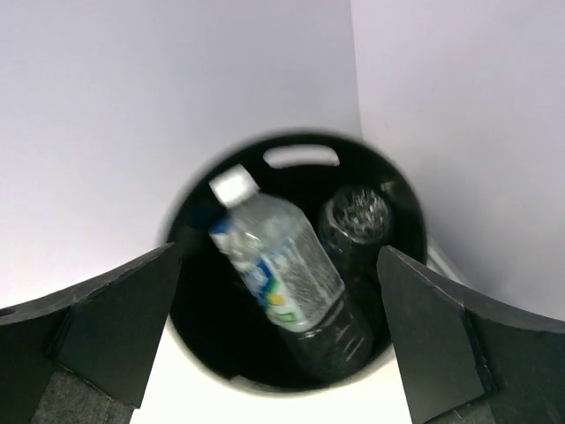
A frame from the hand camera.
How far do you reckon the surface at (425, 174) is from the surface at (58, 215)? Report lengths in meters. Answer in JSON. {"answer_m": 0.420}
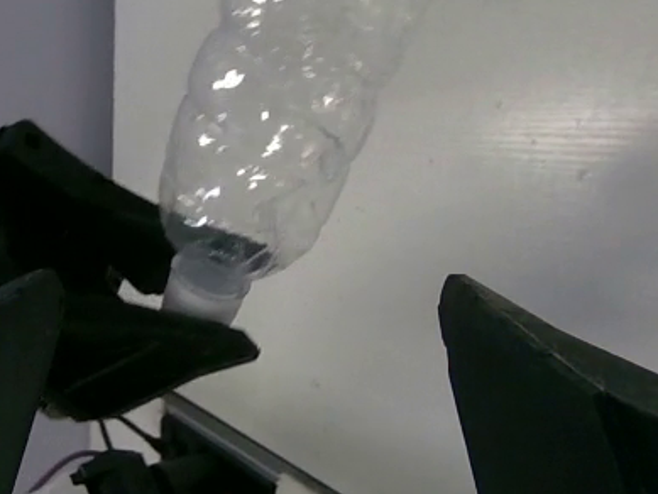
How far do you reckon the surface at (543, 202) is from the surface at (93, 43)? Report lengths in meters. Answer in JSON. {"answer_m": 0.642}
